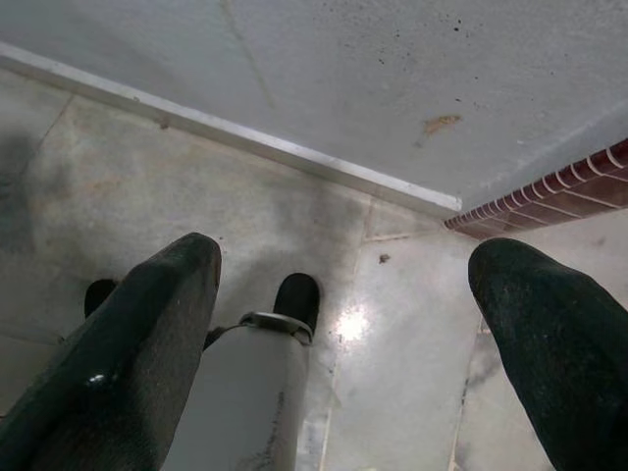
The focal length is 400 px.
What's the depth to the spot at pixel (x=204, y=333)? Seen from the camera, the spot at pixel (x=204, y=333) lies at a depth of 0.094 metres.
What's the camera's distance to the spot at pixel (x=409, y=338)? From the viewpoint of this photo, the spot at pixel (x=409, y=338) is 0.630 metres away.
Depth check: which is nearer the camera, the spot at pixel (x=242, y=27) or the spot at pixel (x=23, y=164)? Between the spot at pixel (x=242, y=27) and the spot at pixel (x=23, y=164), the one closer to the camera is the spot at pixel (x=242, y=27).
How far from the camera would you say the spot at pixel (x=402, y=448) is? Measured from the camera, the spot at pixel (x=402, y=448) is 0.619 metres away.
Say the depth of the spot at pixel (x=149, y=244). From the viewpoint of this photo, the spot at pixel (x=149, y=244) is 0.659 metres away.
Distance of the spot at pixel (x=132, y=179) from the lens? The spot at pixel (x=132, y=179) sits 0.669 metres from the camera.
What's the length of the vector from the spot at pixel (x=149, y=244) to the spot at pixel (x=204, y=333)? A string stretched from the spot at pixel (x=149, y=244) to the spot at pixel (x=204, y=333) would measure 0.618 metres.
